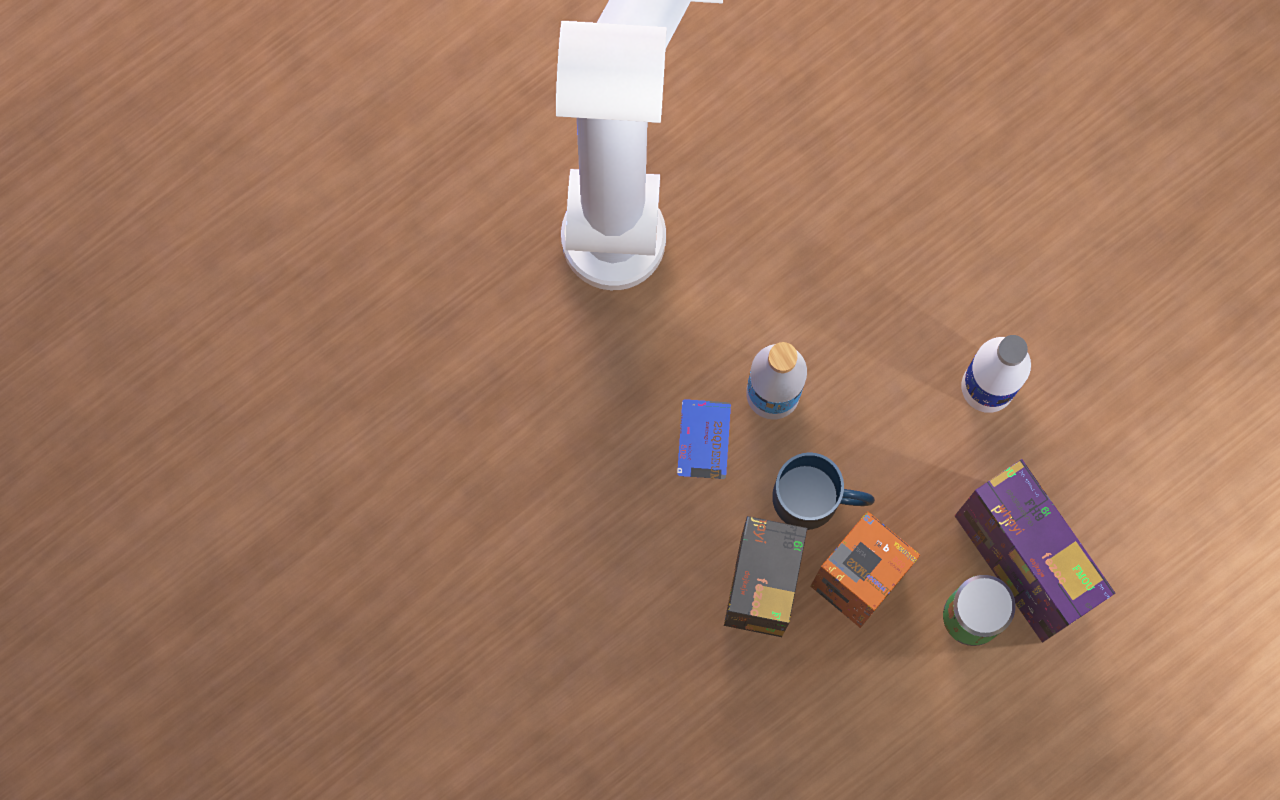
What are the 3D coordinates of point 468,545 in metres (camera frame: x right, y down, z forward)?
(-0.189, 0.160, 3.468)

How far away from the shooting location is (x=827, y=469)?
344.5cm

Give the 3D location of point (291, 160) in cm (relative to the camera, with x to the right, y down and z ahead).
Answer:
(-39.2, -26.9, 353.8)

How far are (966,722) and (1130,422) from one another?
1.250ft

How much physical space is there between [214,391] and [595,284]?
17.29 inches

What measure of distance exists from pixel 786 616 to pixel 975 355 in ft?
1.174

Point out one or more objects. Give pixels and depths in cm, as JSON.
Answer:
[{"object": "can", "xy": [979, 610], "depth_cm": 333.6}, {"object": "mug", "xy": [812, 491], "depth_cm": 347.5}]

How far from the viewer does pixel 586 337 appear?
3506mm

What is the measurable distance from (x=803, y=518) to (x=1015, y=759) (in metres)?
0.356

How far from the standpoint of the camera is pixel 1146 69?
355.8 centimetres

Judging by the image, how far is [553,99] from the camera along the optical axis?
11.647 feet

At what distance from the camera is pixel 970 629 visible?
333.3 cm

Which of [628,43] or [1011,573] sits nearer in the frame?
[628,43]

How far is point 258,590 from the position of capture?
11.349 feet

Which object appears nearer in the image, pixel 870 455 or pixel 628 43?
pixel 628 43

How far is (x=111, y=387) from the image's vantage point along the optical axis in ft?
11.468

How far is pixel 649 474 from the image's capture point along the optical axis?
3.481 m
